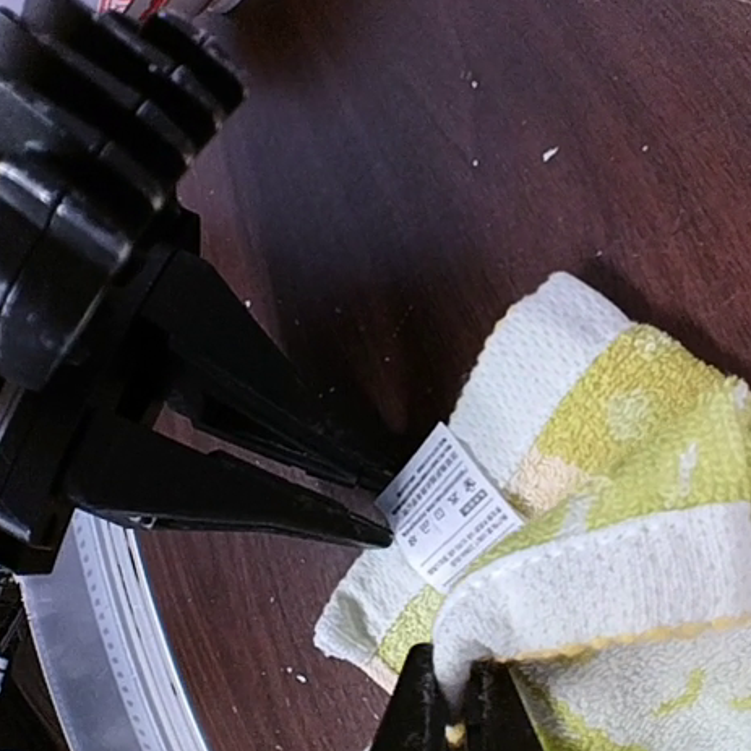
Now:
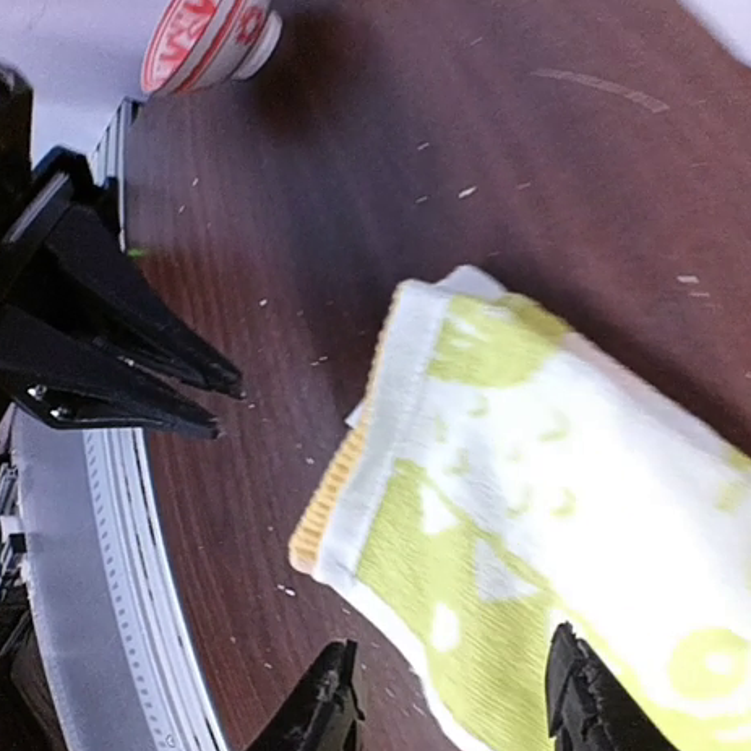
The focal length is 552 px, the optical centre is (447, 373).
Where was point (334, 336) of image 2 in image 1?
[347, 359]
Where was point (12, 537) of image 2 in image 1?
hidden
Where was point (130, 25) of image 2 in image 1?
out of view
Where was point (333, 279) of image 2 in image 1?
[342, 276]
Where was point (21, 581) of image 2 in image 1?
[16, 584]
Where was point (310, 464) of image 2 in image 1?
hidden
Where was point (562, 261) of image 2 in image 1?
[714, 274]
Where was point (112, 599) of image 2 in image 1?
[100, 629]
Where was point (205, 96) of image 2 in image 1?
hidden
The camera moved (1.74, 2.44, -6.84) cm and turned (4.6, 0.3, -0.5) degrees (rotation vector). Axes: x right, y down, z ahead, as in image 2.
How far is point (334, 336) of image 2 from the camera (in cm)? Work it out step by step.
Match in image 1: (347, 359)
Lens distortion: small
Corrected for the turn = (347, 359) rotated by (-4.6, -0.3, 0.5) degrees = (344, 402)
Shift in y = 402 − 336 = 66 px
Pixels from centre = 402 − 373 = 29 px
Depth = (focal length × move down − pixels from centre × move ahead) ÷ shift = (552 × 2.44 − 29 × (-6.84)) ÷ 66 = (1346.88 − (-198.36)) ÷ 66 = 1545.24 ÷ 66 = 23.4 cm
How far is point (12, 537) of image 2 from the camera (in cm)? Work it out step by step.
Match in image 1: hidden, so can't triangulate
Estimated depth ≈ 59.3 cm
